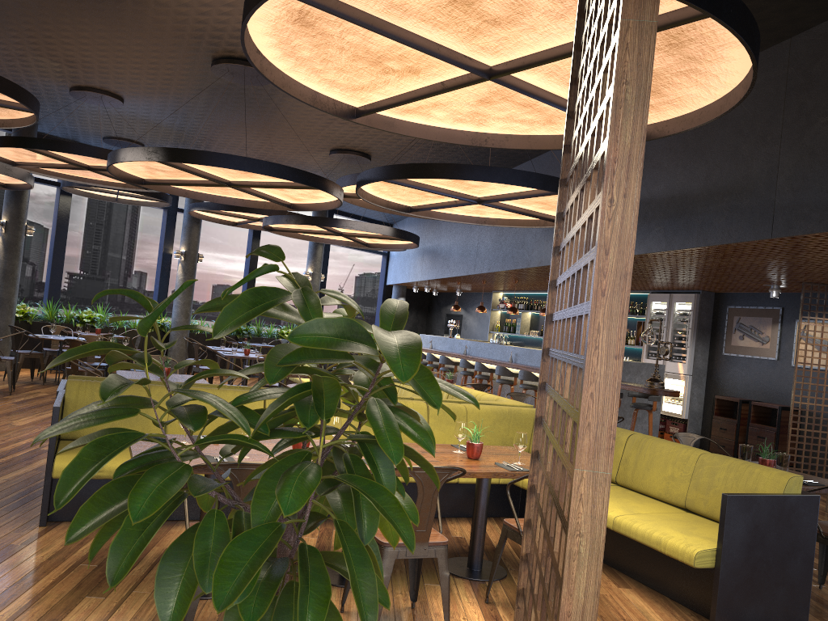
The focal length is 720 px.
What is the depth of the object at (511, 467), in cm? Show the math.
Edges: (496, 465), (528, 468)
Physical size ≈ 20.7 cm
Apparent size = √((528 - 496)² + (468 - 465)²) = 32 px
Distance from the camera = focal length · physical size / apparent size = 720 · 20.7 / 32 = 465.8 cm
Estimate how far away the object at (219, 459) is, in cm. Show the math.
Edges: (207, 459), (235, 460)
Physical size ≈ 15.3 cm
Apparent size = √((235 - 207)² + (460 - 459)²) = 28 px
Distance from the camera = focal length · physical size / apparent size = 720 · 15.3 / 28 = 393.4 cm
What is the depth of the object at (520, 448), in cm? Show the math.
Edges: (522, 432), (518, 465)
Physical size ≈ 21.6 cm
Apparent size = √((522 - 518)² + (465 - 432)²) = 33 px
Distance from the camera = focal length · physical size / apparent size = 720 · 21.6 / 33 = 471.3 cm
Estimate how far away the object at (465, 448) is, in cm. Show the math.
Edges: (450, 446), (482, 448)
Physical size ≈ 22.7 cm
Apparent size = √((482 - 450)² + (448 - 446)²) = 32 px
Distance from the camera = focal length · physical size / apparent size = 720 · 22.7 / 32 = 510.8 cm
